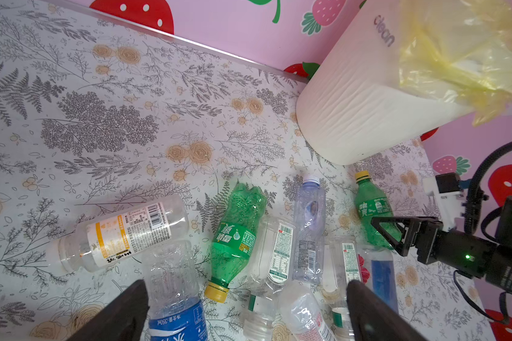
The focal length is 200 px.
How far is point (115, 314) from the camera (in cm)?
7.3
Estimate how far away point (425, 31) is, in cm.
24.8
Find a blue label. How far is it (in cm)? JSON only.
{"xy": [179, 330], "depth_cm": 22.9}
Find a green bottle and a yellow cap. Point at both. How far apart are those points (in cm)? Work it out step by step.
Green bottle: pixel (234, 240), depth: about 28.5 cm
Yellow cap: pixel (215, 292), depth: about 27.1 cm
Difference across the image: about 6.5 cm
Depth difference = 28.5 - 27.1 = 1.4 cm
Distance = sqrt(difference across the image^2 + depth difference^2) = sqrt(6.5^2 + 1.4^2) = 6.6 cm
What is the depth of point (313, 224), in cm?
35.0
